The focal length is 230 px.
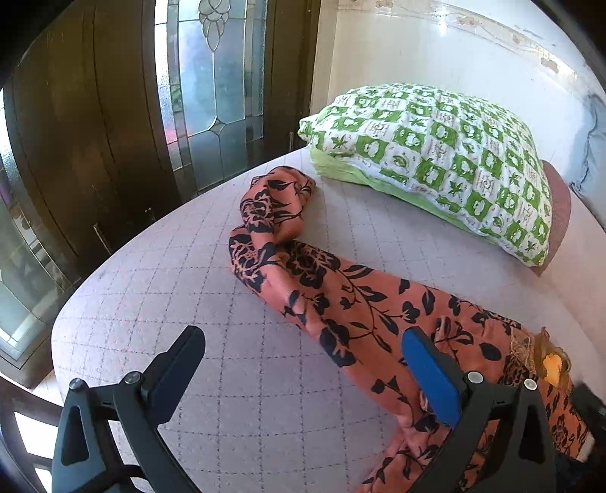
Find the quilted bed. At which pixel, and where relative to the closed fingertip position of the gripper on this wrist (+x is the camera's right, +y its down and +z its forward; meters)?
(212, 265), offset (-0.101, -0.028, 0.121)

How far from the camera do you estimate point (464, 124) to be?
26.6 centimetres

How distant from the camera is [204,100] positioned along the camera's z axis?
20.33 inches

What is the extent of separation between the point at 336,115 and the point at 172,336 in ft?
1.27

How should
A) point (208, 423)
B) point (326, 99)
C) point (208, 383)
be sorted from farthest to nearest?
point (326, 99), point (208, 383), point (208, 423)

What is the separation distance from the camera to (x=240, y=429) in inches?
5.76

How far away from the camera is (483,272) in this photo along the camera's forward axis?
0.29 metres

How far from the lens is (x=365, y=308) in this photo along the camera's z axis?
0.23m

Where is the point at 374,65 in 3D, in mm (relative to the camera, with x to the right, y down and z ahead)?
(269, -712, 603)

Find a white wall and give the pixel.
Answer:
(454,49)

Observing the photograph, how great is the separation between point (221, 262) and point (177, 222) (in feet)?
0.36

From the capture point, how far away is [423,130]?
27.6cm

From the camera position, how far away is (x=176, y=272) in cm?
24.0

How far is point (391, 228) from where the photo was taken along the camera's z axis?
1.067ft

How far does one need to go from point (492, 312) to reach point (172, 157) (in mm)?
806

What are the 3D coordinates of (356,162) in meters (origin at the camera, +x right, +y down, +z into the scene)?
(0.085, -0.150, 0.331)

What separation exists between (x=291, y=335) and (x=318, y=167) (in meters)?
0.28

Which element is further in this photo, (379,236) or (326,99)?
(326,99)

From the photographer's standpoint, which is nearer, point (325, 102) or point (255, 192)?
point (255, 192)
